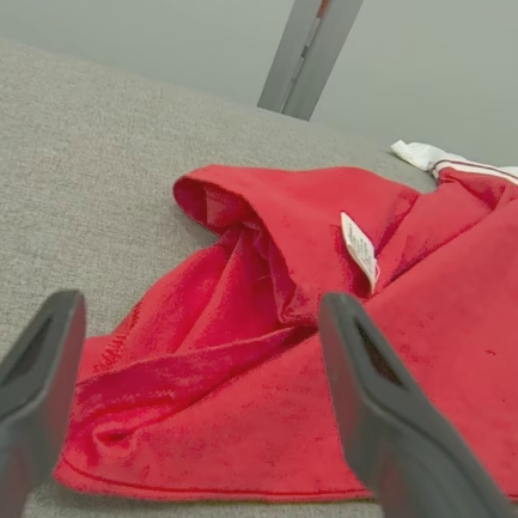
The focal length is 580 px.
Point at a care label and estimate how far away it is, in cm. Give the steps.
Location: (361, 251)
Edges: (341, 215), (377, 278)
Size in pixels = √((377 − 341)² + (278 − 215)²) = 73 px
True size ≈ 3.2 cm
Depth = focal length × true size / size in pixels = 580 × 3.2 / 73 = 25.4 cm
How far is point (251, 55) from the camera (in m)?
0.72
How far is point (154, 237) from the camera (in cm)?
26.7
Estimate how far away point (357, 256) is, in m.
0.25
